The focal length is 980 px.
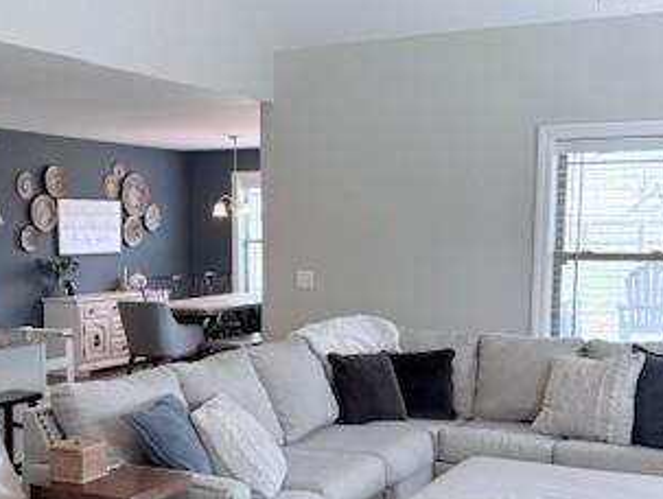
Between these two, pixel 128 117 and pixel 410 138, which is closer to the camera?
pixel 410 138

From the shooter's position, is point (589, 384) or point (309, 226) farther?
point (309, 226)

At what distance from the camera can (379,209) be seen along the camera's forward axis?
669 cm

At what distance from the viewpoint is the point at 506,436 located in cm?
481

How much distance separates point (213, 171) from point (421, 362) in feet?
24.8

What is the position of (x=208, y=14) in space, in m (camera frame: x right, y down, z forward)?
(-0.76, -1.44, 6.18)

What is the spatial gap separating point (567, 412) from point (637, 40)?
241 cm

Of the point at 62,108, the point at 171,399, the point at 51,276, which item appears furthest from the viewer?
the point at 51,276

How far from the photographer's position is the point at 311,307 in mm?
6938

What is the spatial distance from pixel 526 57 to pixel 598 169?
32.5 inches

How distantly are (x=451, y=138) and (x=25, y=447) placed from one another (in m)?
3.79

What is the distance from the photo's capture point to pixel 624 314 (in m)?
6.07

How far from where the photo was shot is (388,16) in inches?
252

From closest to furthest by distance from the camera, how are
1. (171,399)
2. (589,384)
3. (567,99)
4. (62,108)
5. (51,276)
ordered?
(171,399) → (589,384) → (567,99) → (62,108) → (51,276)

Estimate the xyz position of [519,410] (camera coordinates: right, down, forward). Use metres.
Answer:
(0.99, 0.85, 5.14)

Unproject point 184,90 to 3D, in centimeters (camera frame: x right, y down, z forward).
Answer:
(-95, -102, 640)

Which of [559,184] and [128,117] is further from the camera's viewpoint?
[128,117]

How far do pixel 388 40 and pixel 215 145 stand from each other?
5.33 meters

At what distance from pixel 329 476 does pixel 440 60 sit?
3.39 meters

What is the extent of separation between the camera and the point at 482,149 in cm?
637

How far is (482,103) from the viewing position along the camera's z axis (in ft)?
20.9

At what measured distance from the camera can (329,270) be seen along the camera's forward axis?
22.5ft

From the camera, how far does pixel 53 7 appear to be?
4889 millimetres
